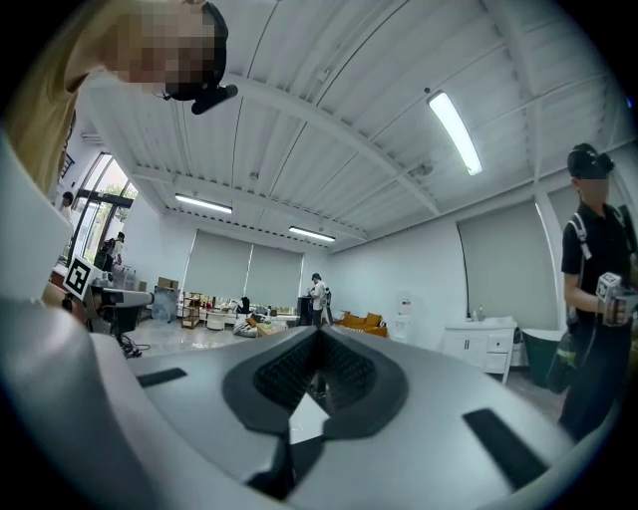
The surface at <210, 341> lies at a distance from the surface at <220, 269> of about 2.05 m.
Weighing the surface at <220, 269> against the surface at <316, 296> for camera distance, the nearer is the surface at <316, 296>.
Relative to the camera, the surface at <210, 341> sits at a depth of 2.26 m.
Of the surface at <417, 239> and the surface at <412, 133>, the one farther from the camera is the surface at <417, 239>.
The surface at <308, 180> is at a depth of 2.17 m.
